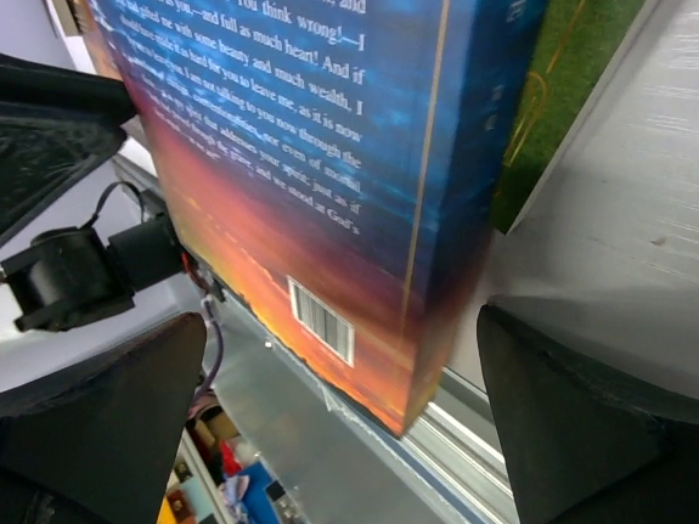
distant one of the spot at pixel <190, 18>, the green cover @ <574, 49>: spot at pixel <190, 18>
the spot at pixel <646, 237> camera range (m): 0.10
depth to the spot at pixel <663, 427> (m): 0.06
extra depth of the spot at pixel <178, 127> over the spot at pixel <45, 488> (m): 0.09
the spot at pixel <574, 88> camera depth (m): 0.09
